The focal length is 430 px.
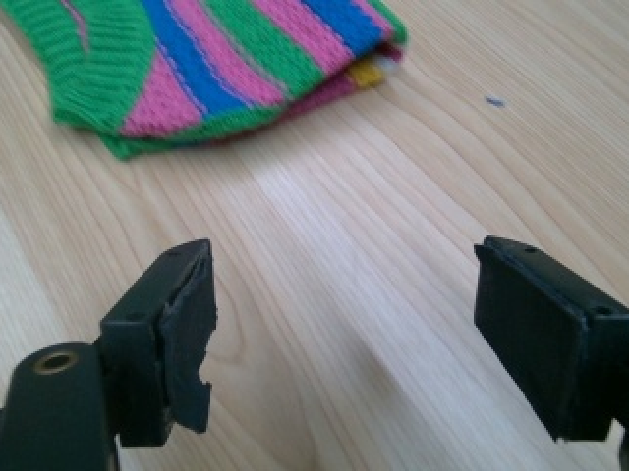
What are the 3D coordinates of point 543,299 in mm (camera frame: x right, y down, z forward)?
(40, 11, 74)

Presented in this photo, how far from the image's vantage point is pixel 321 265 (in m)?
0.145

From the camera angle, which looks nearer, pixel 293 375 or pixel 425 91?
pixel 293 375

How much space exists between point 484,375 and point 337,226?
6.8 centimetres

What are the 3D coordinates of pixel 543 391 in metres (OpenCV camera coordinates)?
(0.041, 0.028, 0.076)

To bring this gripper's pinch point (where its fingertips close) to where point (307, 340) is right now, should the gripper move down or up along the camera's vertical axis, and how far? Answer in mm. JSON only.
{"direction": "down", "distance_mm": 26}

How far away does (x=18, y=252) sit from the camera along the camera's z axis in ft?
0.431

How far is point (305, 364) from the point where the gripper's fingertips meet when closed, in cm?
3.8

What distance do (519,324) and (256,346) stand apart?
0.076 m

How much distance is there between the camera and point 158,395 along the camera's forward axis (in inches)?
2.60

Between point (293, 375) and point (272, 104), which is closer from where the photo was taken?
point (293, 375)

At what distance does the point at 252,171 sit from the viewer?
0.157m

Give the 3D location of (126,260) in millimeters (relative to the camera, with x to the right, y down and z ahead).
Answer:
(-60, 8, 136)

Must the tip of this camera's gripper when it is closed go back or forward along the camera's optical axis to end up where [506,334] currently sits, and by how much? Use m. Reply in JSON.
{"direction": "back", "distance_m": 0.025}

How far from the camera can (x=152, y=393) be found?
6.6 centimetres

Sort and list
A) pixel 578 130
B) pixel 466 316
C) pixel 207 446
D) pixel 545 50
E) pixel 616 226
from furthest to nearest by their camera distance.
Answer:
pixel 545 50
pixel 578 130
pixel 616 226
pixel 466 316
pixel 207 446

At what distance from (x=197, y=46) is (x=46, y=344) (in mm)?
115

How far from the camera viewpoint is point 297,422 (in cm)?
12.2

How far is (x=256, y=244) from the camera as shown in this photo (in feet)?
0.474

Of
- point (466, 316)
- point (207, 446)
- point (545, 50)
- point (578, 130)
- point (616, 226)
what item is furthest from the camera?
point (545, 50)

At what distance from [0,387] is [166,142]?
89mm

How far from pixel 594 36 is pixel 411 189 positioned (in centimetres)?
15.6

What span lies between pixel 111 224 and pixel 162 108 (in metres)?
0.043

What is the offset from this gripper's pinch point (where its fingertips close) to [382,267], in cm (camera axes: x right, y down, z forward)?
(1.5, 0.5, 3.5)

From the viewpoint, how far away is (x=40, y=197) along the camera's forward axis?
141 millimetres

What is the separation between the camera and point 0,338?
4.72 inches

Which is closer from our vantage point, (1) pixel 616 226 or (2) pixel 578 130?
(1) pixel 616 226
